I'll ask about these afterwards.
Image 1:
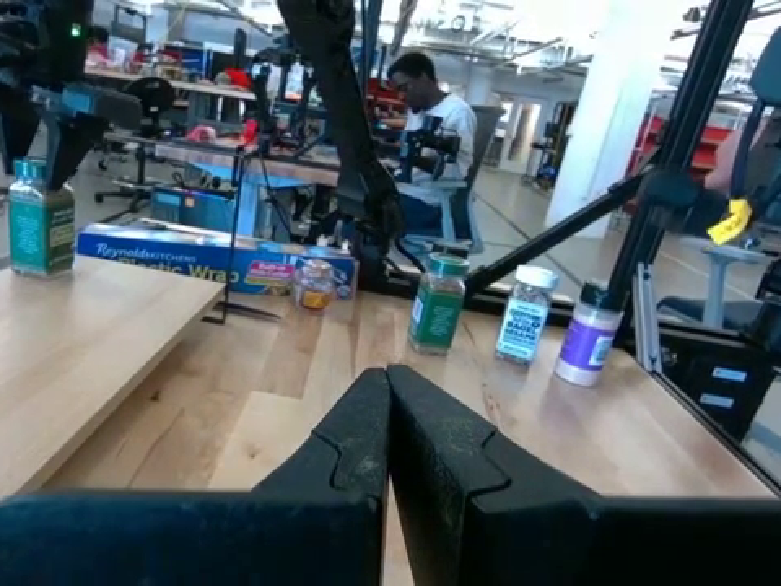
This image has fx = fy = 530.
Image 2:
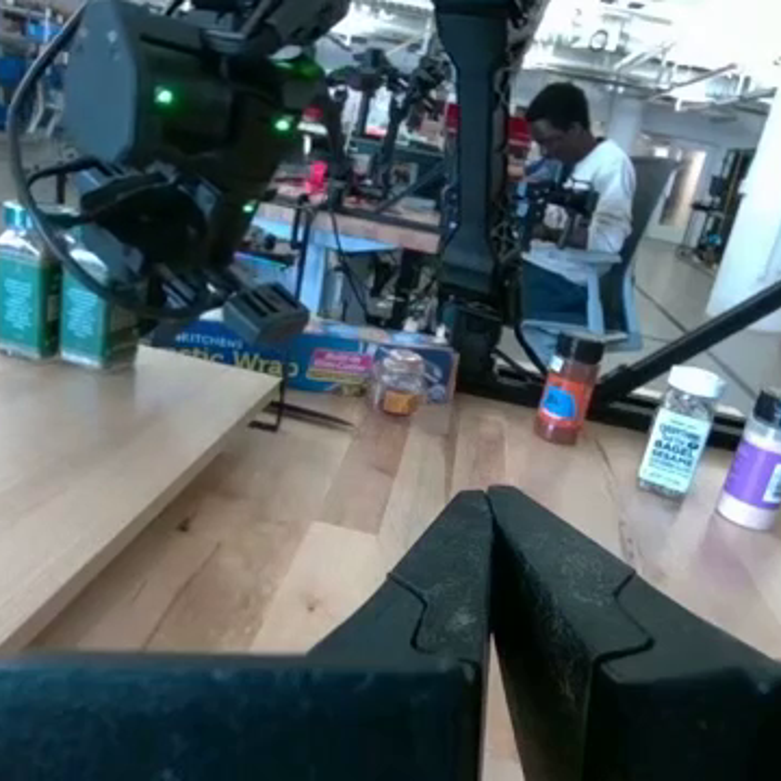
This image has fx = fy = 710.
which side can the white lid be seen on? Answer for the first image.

right

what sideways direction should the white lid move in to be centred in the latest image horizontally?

left

